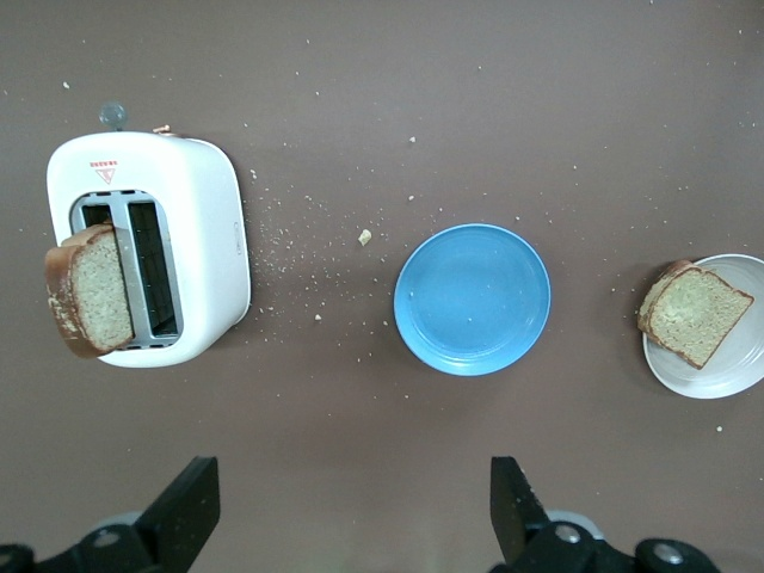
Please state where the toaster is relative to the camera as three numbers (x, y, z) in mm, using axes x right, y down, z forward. (-197, -91, 411)
